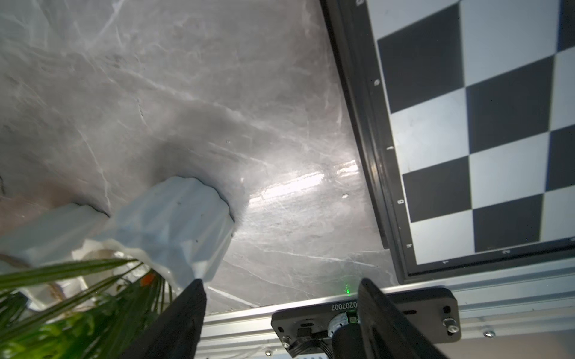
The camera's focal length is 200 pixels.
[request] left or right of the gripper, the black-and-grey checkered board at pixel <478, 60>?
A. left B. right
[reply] B.
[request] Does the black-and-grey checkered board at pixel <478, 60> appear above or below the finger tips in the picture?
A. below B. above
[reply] B.
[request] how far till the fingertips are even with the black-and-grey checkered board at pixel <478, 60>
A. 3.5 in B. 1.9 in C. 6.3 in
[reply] B.
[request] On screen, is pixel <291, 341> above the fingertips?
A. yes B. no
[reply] B.
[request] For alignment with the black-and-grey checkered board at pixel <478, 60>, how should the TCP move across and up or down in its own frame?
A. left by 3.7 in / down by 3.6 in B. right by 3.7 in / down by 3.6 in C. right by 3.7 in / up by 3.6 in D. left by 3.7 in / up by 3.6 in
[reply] C.
